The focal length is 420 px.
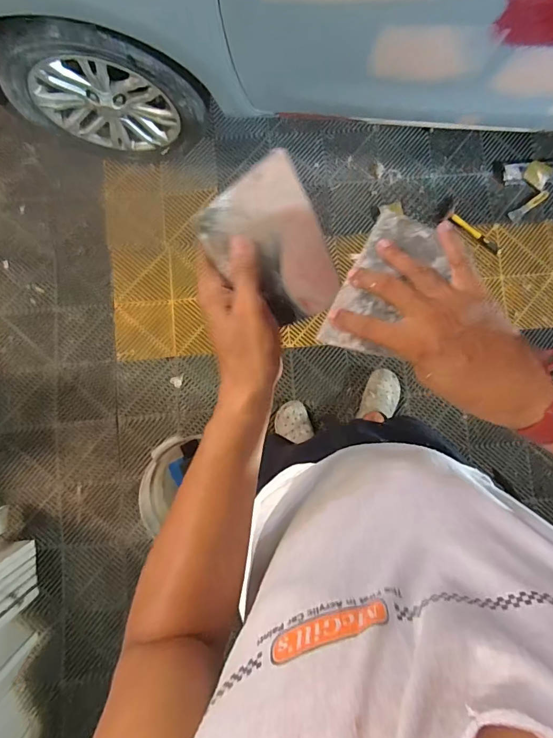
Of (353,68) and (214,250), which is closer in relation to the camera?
(214,250)

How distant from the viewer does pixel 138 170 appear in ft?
4.939

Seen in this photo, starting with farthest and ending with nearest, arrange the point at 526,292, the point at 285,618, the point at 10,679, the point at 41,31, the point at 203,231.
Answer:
the point at 526,292
the point at 10,679
the point at 41,31
the point at 203,231
the point at 285,618

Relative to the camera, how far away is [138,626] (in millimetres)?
361

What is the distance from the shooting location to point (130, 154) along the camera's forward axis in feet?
4.750

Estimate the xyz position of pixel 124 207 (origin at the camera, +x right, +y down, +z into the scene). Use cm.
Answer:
(-55.5, -59.8, 153.0)

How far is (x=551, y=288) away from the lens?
60.15 inches

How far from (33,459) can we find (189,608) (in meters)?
1.292

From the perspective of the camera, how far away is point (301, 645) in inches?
9.92

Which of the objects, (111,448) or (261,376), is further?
(111,448)

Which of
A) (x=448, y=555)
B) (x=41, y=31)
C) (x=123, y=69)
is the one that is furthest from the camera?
(x=123, y=69)

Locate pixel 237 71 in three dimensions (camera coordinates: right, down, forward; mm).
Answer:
(-99, -766, 1039)

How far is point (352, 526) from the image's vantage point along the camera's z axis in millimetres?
352

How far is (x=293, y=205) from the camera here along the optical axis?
14.19 inches

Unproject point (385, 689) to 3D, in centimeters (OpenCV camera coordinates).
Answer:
(5.3, 15.4, 21.7)

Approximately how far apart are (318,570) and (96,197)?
1557 mm

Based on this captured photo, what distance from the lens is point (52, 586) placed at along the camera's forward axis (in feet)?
4.731

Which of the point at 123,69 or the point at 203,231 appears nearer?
the point at 203,231

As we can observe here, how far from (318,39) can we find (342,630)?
1165mm

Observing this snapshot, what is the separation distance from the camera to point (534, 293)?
60.24 inches

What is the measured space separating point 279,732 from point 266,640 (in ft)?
0.181

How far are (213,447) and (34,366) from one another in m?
1.343

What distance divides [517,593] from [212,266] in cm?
31.5
